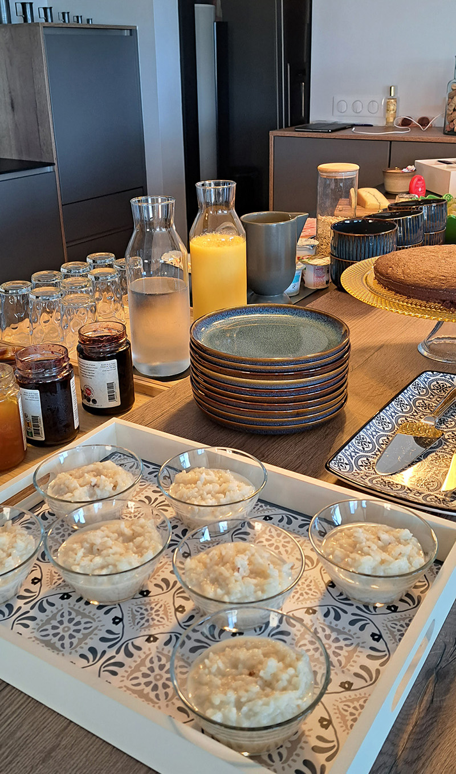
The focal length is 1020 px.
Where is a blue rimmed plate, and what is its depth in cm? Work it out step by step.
Position in the image: (269, 334)
Opposite edges: (190, 333), (348, 336)
Span in pixels = √((348 - 190)² + (336 - 333)²) = 158 px
True span ≈ 20.2 cm
Distance from the camera = focal length · true span / span in pixels = 1020 · 20.2 / 158 = 130.4 cm
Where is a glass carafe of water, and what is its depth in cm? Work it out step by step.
Position in the image: (158, 289)
Opposite edges: (153, 196), (162, 375)
Span in pixels = √((162 - 153)² + (375 - 196)²) = 179 px
True span ≈ 23.8 cm
Distance from the camera = focal length · true span / span in pixels = 1020 · 23.8 / 179 = 135.6 cm
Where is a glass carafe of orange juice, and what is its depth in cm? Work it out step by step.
Position in the image: (218, 250)
Opposite edges: (216, 180), (218, 307)
Span in pixels = √((218 - 216)² + (307 - 180)²) = 127 px
True span ≈ 18.2 cm
Distance from the camera = focal length · true span / span in pixels = 1020 · 18.2 / 127 = 146.2 cm
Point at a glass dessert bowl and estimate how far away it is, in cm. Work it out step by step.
Position in the image: (249, 677)
Opposite edges: (170, 669), (326, 685)
Span in pixels = √((326 - 170)² + (685 - 669)²) = 157 px
True span ≈ 13.4 cm
Distance from the camera = focal length · true span / span in pixels = 1020 · 13.4 / 157 = 87.1 cm
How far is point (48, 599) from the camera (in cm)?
98.1
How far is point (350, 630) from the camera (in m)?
0.951
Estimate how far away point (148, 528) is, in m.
0.997
